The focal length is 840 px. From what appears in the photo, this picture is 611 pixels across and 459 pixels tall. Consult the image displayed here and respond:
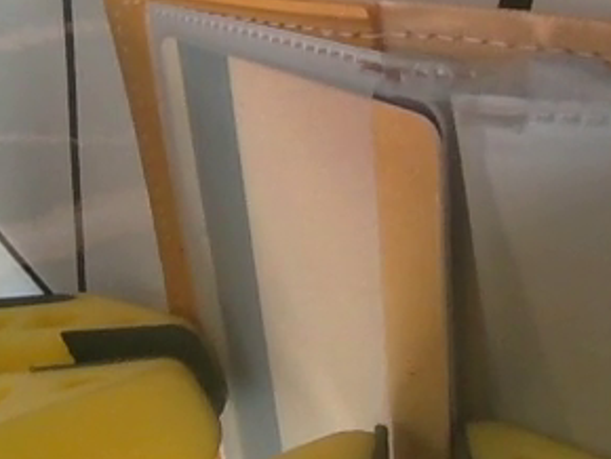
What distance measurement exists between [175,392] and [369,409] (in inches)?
1.10

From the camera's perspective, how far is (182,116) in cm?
12.2

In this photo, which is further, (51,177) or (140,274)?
(51,177)

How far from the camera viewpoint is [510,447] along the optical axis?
0.270 feet

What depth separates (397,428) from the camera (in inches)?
3.77

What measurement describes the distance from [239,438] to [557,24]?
9.4 centimetres

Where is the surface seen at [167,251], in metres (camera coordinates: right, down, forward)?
(-0.022, 0.003, 0.142)

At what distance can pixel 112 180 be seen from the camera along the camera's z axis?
165 mm

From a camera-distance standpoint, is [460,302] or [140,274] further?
[140,274]

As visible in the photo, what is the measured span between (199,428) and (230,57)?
5.1cm

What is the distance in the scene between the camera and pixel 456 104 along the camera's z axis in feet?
0.26

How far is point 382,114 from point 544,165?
1.8 cm

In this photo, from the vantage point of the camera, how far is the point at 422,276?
8.5cm

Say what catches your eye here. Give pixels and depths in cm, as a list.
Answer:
- cream card (308,260): 10.6 cm

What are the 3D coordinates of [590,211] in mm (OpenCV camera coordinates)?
(25, -2, 70)

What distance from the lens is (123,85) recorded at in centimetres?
14.9

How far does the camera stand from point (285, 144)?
0.333ft
